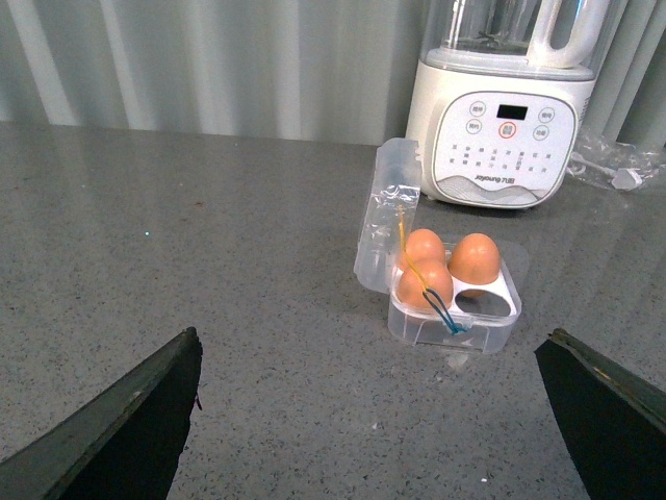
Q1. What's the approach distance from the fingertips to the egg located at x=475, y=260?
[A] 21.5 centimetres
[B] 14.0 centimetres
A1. A

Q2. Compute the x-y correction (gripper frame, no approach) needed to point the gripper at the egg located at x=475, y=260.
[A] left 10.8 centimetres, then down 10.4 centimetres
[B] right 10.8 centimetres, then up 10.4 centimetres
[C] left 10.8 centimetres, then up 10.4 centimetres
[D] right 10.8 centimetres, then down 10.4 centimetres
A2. D

